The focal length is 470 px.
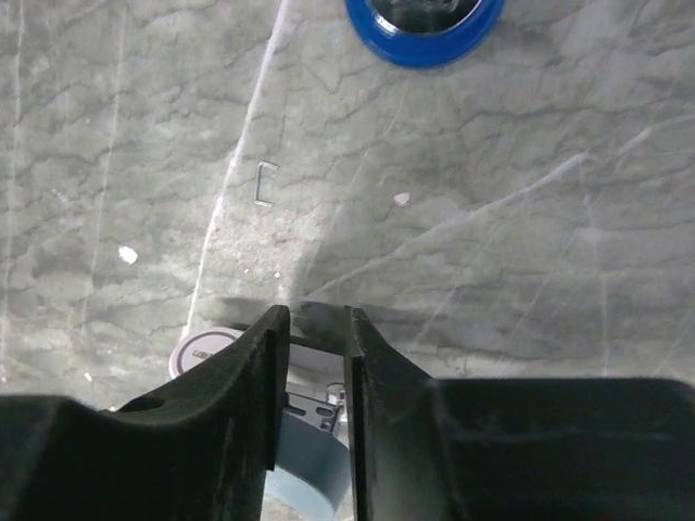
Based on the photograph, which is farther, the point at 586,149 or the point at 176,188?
the point at 176,188

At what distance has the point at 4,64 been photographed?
0.466ft

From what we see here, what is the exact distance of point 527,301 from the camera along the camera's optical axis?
13.8 centimetres

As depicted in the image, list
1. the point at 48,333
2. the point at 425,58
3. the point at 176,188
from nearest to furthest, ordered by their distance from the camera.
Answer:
the point at 425,58
the point at 176,188
the point at 48,333

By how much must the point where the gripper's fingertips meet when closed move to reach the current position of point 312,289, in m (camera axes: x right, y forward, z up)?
(-0.001, 0.003, 0.009)

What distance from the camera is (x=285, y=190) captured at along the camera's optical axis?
0.458 ft

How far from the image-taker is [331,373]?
15.8cm

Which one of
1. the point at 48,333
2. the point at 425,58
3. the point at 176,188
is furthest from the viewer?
the point at 48,333

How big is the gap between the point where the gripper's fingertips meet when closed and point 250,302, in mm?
26

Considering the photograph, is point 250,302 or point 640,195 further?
point 250,302

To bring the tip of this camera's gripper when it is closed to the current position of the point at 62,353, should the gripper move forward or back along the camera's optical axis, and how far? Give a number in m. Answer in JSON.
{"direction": "forward", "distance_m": 0.044}

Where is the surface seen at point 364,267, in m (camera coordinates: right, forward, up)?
(0.005, 0.145, -0.002)

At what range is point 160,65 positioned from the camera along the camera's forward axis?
0.431ft

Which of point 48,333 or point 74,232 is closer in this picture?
point 74,232

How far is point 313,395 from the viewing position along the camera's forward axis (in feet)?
0.526

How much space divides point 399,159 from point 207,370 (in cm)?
7.4

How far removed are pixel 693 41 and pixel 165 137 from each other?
5.36 inches

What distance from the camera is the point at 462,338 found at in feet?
0.485

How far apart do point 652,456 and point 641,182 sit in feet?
0.348

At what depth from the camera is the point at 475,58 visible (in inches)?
4.49

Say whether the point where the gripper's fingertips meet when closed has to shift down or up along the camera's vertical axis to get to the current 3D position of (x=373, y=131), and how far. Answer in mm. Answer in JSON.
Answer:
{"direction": "up", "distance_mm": 53}

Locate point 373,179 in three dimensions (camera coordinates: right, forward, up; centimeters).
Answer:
(0.7, 13.2, 2.3)

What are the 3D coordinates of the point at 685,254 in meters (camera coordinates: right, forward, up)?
(0.087, 0.123, 0.002)

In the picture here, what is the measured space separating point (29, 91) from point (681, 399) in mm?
177

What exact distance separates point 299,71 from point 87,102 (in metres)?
0.069

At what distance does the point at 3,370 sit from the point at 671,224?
25.9 centimetres

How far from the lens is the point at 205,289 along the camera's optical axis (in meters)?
0.162
